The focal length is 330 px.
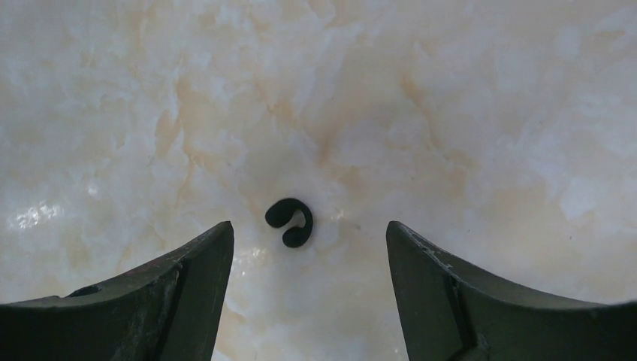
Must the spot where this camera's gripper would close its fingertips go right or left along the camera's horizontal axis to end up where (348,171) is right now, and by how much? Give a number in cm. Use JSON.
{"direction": "right", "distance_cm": 2.0}

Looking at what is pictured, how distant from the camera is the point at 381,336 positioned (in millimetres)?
173

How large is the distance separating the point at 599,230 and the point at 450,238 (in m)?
0.073

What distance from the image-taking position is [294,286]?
0.181m

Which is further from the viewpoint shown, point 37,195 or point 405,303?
point 37,195

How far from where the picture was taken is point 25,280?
203mm

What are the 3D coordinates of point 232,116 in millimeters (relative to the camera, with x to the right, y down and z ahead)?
(-51, -39, 191)

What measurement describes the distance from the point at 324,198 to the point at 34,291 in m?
0.192

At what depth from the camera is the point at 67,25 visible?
8.24 inches

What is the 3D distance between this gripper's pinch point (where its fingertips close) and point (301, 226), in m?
0.031

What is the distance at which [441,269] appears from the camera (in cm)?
8.9

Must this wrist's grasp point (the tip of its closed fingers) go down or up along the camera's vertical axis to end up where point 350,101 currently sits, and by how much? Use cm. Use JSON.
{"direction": "up", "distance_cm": 6.6}

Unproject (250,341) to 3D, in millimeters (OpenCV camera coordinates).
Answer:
(-39, 89, 182)

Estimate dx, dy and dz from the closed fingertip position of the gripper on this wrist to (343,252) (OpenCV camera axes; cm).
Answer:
(1.8, 1.8, 2.9)

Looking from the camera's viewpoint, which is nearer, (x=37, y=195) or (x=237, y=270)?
(x=237, y=270)

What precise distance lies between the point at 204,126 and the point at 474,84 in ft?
0.506

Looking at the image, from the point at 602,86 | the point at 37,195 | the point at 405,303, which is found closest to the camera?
the point at 405,303

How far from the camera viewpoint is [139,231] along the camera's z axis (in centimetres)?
19.5

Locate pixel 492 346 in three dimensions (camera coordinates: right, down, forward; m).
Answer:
(0.033, 0.031, 0.061)

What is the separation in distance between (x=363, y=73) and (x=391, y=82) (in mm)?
16

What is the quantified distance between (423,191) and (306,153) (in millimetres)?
67

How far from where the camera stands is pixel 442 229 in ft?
0.565

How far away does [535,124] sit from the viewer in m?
0.169

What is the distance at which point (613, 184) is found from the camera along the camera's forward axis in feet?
0.533

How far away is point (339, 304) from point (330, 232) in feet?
0.131

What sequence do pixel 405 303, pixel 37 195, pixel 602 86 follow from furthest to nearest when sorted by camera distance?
pixel 37 195 > pixel 602 86 > pixel 405 303
